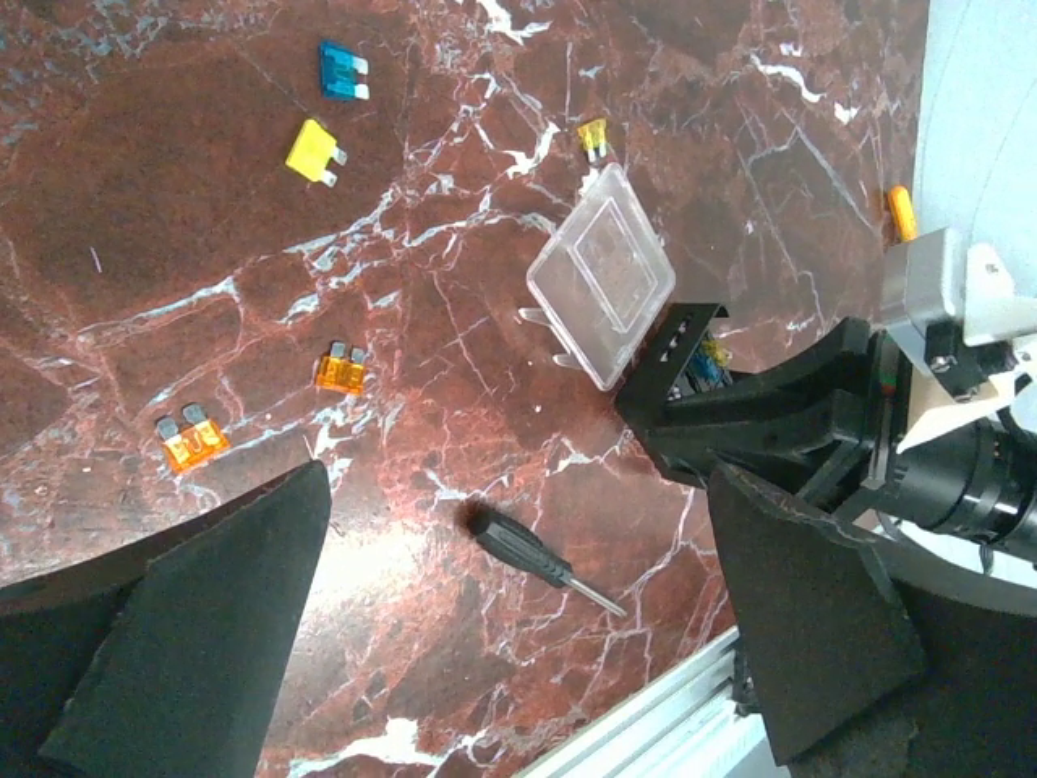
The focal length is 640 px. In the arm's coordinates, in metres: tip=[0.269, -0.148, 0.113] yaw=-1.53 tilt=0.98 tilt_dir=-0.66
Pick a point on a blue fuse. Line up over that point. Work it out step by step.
Blue fuse: at (341, 65)
Going straight down, the gripper lands at: (281, 396)
Offset right in the image ~ 0.030 m
Offset up in the image ~ 0.120 m
Image right, in the arm's axes = (cos(yaw), sin(yaw)) = (cos(-1.53), sin(-1.53)) = (0.041, -0.999)
Image up, in the arm's axes = (-sin(yaw), cos(yaw)) = (0.999, 0.041)
Move = offset right * image right + offset up * image up = 0.030 * (0.041, -0.999) + 0.120 * (0.999, 0.041) = (0.121, -0.025) m
Target = tip + move = (0.269, -0.148) + (0.121, -0.025) = (0.390, -0.173) m
Distance to move = sqrt(0.121**2 + (-0.025)**2) = 0.124 m
Lined up already (within 0.02 m)? 0.124 >= 0.02, so no
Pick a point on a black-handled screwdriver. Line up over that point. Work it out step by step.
Black-handled screwdriver: at (498, 534)
Going straight down, the gripper lands at: (281, 396)
Offset right in the image ~ 0.091 m
Offset up in the image ~ -0.077 m
Image right, in the arm's axes = (cos(yaw), sin(yaw)) = (cos(-1.53), sin(-1.53)) = (0.041, -0.999)
Image up, in the arm's axes = (-sin(yaw), cos(yaw)) = (0.999, 0.041)
Move = offset right * image right + offset up * image up = 0.091 * (0.041, -0.999) + (-0.077) * (0.999, 0.041) = (-0.073, -0.094) m
Target = tip + move = (0.269, -0.148) + (-0.073, -0.094) = (0.196, -0.242) m
Distance to move = sqrt((-0.073)**2 + (-0.094)**2) = 0.119 m
Lined up already (within 0.02 m)? 0.119 >= 0.02, so no
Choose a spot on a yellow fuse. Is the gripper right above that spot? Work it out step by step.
Yellow fuse: at (315, 149)
Going straight down, the gripper lands at: (281, 396)
Offset right in the image ~ 0.018 m
Offset up in the image ~ 0.088 m
Image right, in the arm's axes = (cos(yaw), sin(yaw)) = (cos(-1.53), sin(-1.53)) = (0.041, -0.999)
Image up, in the arm's axes = (-sin(yaw), cos(yaw)) = (0.999, 0.041)
Move = offset right * image right + offset up * image up = 0.018 * (0.041, -0.999) + 0.088 * (0.999, 0.041) = (0.089, -0.014) m
Target = tip + move = (0.269, -0.148) + (0.089, -0.014) = (0.358, -0.162) m
Distance to move = sqrt(0.089**2 + (-0.014)**2) = 0.090 m
Lined up (within 0.02 m)? 0.090 >= 0.02, so no
